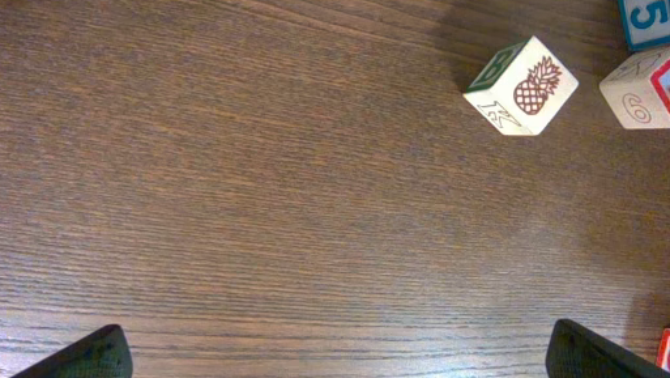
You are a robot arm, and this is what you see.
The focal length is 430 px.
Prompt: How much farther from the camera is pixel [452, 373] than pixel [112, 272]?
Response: 3.0 cm

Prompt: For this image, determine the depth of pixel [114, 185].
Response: 18.9 cm

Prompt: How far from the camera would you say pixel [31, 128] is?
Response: 18.2 cm

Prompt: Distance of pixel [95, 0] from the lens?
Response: 18.1 cm

